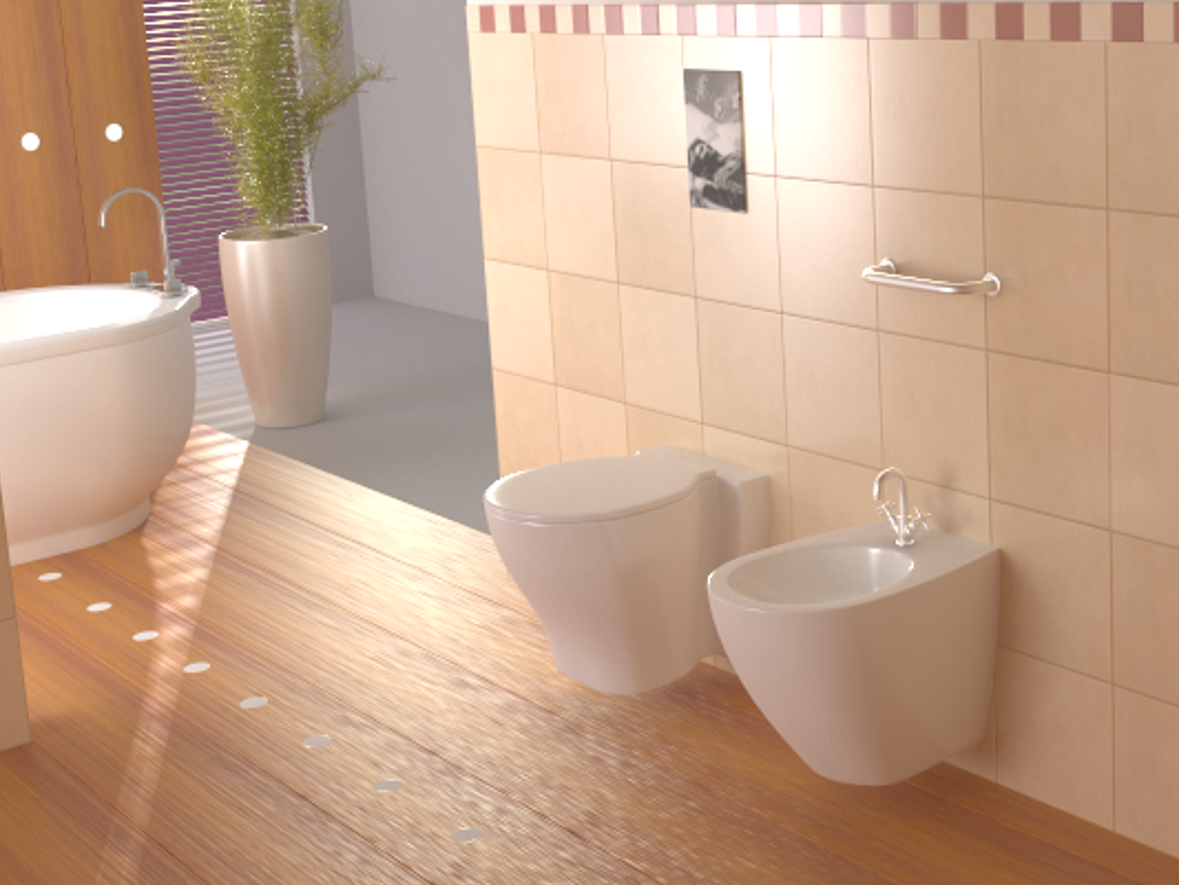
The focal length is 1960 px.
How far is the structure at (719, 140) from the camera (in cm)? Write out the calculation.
Opposite edges: (712, 70), (719, 209)
Actual size: about 27.7 cm
Size in the image = sqrt((719 - 712)^2 + (209 - 70)^2) = 139 px
Distance from the camera = focal length * actual size / size in the image = 1960 * 27.7 / 139 = 390.6 cm
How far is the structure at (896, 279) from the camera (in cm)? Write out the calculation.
Opposite edges: (865, 269), (1000, 287)
Actual size: about 23.9 cm
Size in the image = sqrt((1000 - 865)^2 + (287 - 269)^2) = 136 px
Distance from the camera = focal length * actual size / size in the image = 1960 * 23.9 / 136 = 344.4 cm
